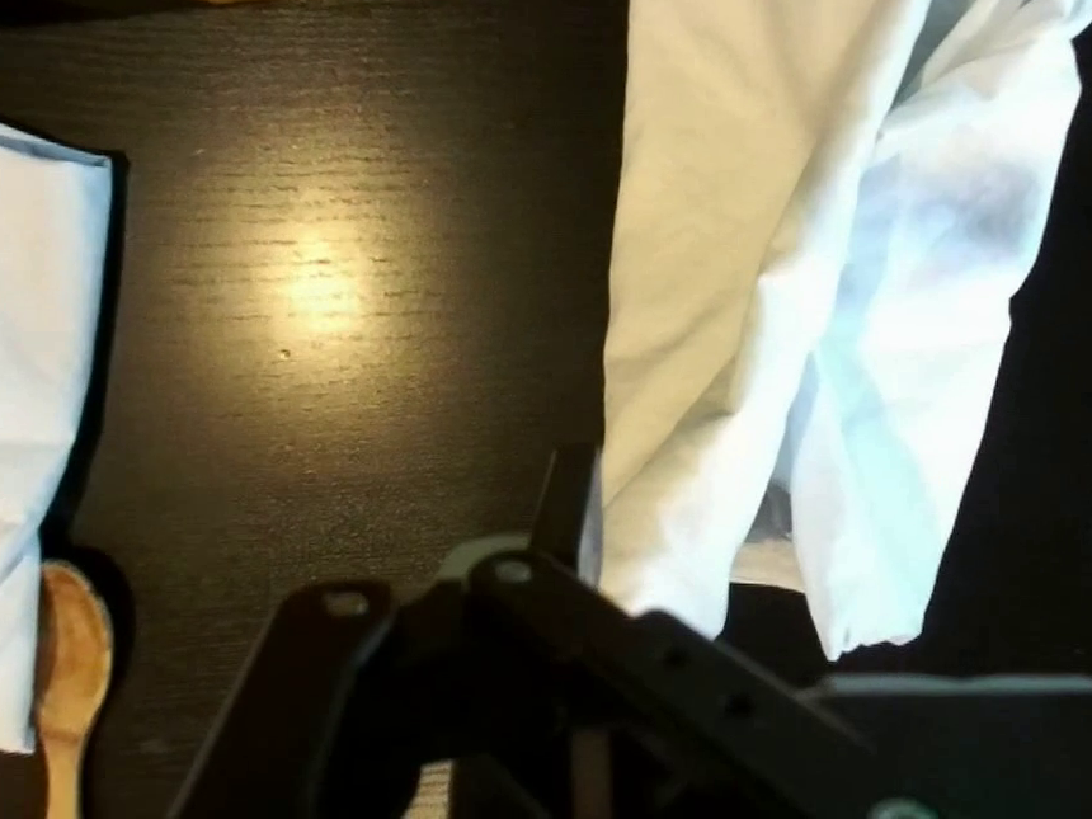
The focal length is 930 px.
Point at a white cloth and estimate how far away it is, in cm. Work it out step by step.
Pixel: (869, 277)
Edge pixels: (612, 261), (1015, 289)
Span in the image = sqrt((1015 - 612)**2 + (289 - 261)**2) = 404 px
True span ~ 15.0 cm
Distance from the camera = focal length * true span / span in the image = 930 * 15.0 / 404 = 34.5 cm
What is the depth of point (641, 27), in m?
0.338
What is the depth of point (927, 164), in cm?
31.7
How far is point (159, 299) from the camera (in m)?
0.377
